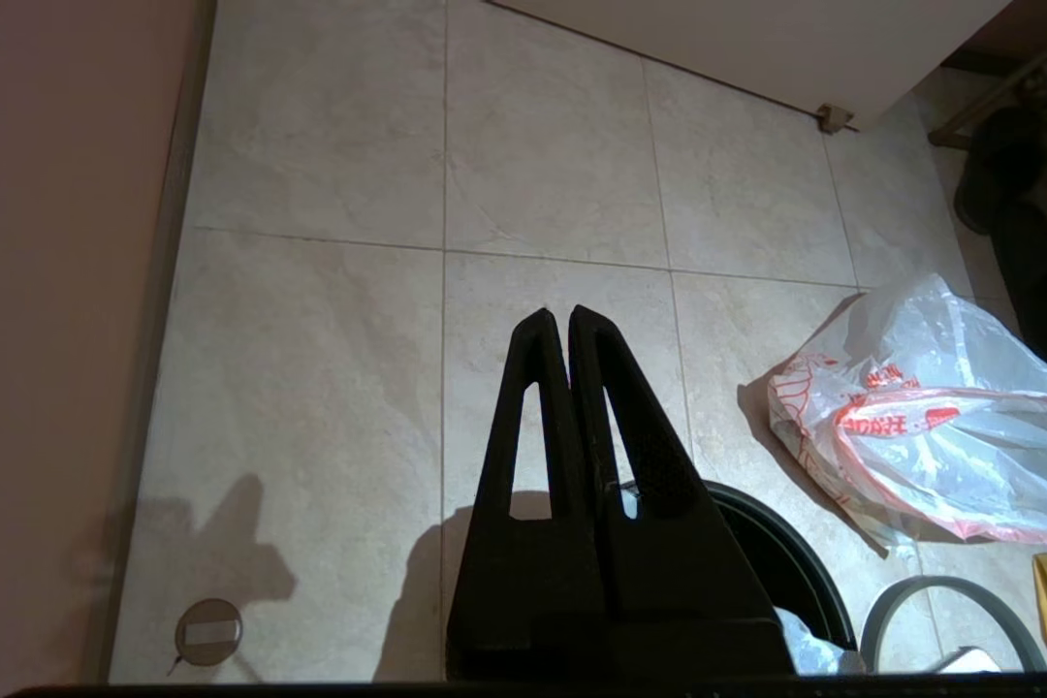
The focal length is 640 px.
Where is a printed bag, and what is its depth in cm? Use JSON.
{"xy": [942, 436], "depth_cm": 69.2}
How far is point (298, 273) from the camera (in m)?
0.749
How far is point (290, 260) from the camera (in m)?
0.753
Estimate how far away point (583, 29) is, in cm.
98.1
